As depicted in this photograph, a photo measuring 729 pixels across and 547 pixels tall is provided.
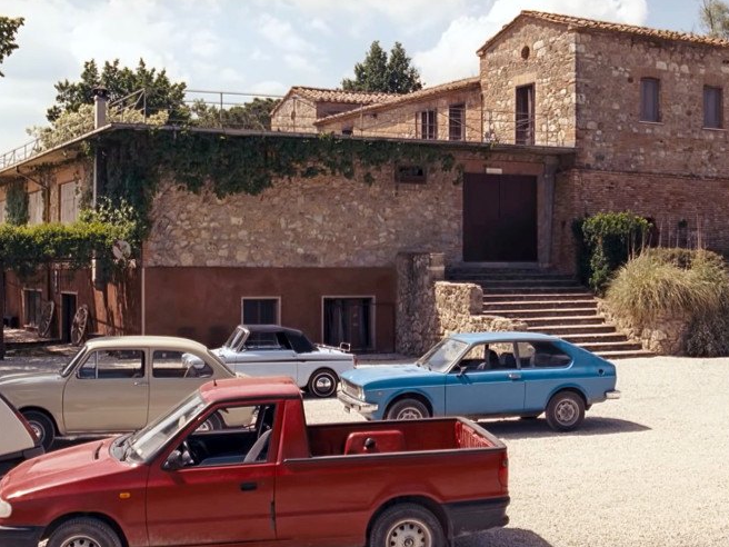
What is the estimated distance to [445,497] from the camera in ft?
23.1

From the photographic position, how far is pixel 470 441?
7.76 metres

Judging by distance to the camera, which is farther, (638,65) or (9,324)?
(9,324)

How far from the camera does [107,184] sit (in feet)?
73.9

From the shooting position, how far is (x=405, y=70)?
62346 mm

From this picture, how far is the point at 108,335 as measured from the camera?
22.8 meters

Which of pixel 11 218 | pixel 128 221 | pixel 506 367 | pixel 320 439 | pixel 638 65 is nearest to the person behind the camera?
pixel 320 439

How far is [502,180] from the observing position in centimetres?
2535

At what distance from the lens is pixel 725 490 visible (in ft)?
30.8

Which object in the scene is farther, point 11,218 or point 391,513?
point 11,218

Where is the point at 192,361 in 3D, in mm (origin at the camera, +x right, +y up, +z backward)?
(-2202, -1133, -11728)

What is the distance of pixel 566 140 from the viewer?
2526cm

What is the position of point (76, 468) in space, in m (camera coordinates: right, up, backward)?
(-2.18, -1.47, -6.93)

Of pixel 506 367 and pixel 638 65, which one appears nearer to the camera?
pixel 506 367

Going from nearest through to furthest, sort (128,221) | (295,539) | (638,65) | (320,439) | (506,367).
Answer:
(295,539)
(320,439)
(506,367)
(128,221)
(638,65)

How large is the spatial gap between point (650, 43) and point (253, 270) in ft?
43.4

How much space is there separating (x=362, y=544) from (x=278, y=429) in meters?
1.09

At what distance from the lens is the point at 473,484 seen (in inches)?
279

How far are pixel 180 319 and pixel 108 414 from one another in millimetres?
10244

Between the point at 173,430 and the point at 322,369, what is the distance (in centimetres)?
895

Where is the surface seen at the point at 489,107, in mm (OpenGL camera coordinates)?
(3934, 5227, -28561)

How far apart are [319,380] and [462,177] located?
10.3m

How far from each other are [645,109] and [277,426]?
2185 cm
